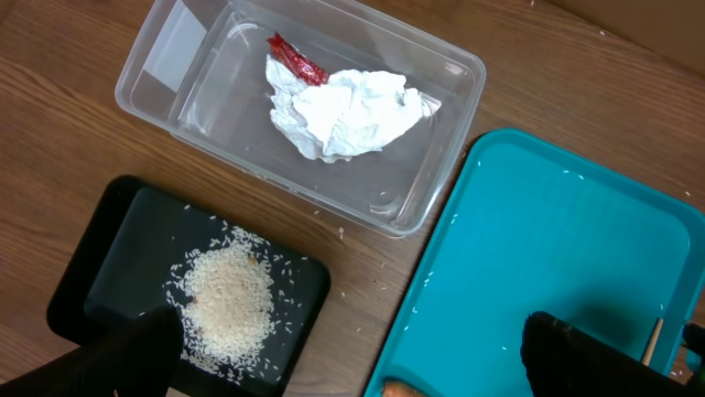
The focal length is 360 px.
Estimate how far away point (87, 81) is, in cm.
44.1
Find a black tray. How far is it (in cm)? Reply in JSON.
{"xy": [121, 243], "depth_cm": 42.2}
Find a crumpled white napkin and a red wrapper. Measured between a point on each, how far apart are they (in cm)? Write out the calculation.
Crumpled white napkin: pixel (347, 110), depth ≈ 39.0 cm
Red wrapper: pixel (294, 58), depth ≈ 39.7 cm
Difference across the image ≈ 8.4 cm
Depth difference = 39.7 - 39.0 = 0.7 cm
Distance = √(difference across the image² + depth difference²) = √(8.4² + 0.7²) = 8.4 cm
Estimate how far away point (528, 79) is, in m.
0.441
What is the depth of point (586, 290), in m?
0.419
